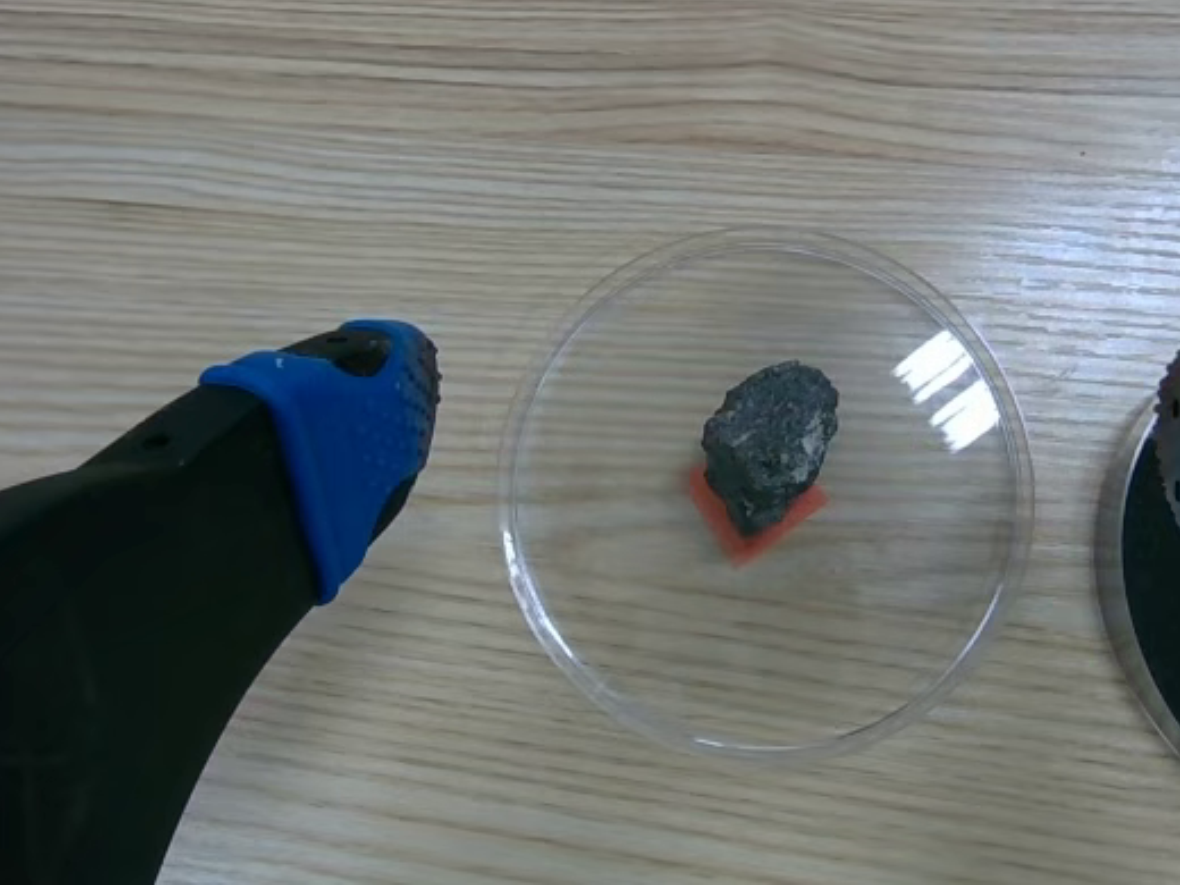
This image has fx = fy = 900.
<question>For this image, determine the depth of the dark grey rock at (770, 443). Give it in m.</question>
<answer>Roughly 0.150 meters</answer>
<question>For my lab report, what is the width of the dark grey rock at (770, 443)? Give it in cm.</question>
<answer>Roughly 2.9 centimeters</answer>
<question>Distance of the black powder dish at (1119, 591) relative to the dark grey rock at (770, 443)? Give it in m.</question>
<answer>Roughly 0.067 meters</answer>
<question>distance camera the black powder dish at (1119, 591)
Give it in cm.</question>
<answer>Roughly 15.4 centimeters</answer>
